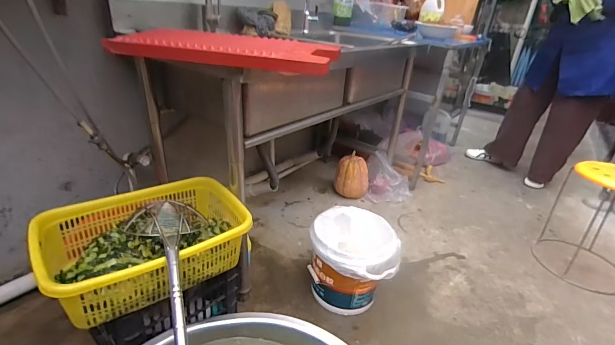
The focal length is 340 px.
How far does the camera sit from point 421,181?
1942 mm

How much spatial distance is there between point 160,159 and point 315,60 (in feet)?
2.361

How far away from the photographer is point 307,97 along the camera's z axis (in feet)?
3.514

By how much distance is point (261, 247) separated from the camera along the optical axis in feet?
4.431

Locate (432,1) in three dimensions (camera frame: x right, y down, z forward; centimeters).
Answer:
(73.6, -100.3, 198.6)

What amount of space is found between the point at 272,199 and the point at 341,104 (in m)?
0.637

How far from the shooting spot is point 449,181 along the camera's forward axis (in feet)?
6.455

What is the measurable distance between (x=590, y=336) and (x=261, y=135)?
1217 mm

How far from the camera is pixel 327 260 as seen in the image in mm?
999

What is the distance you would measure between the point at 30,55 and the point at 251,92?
48.5 centimetres

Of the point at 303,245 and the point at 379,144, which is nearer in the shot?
the point at 303,245

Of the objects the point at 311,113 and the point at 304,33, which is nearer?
the point at 311,113

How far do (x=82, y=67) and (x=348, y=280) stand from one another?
1.035m

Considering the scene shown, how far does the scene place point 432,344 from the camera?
988 millimetres

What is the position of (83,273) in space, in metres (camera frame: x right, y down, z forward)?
(-0.468, 0.212, 0.708)

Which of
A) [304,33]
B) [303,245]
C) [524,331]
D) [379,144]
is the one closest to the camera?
[524,331]

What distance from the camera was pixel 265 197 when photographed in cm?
167.0

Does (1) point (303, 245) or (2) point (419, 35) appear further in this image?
(2) point (419, 35)

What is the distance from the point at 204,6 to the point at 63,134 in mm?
611

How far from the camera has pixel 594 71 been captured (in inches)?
63.62

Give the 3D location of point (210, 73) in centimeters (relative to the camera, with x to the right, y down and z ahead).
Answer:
(-22.9, -23.3, 79.5)

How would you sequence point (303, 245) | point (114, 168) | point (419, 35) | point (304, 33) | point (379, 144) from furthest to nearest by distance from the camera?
point (379, 144) > point (419, 35) > point (304, 33) > point (303, 245) > point (114, 168)

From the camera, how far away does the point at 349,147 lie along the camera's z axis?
1.987 metres
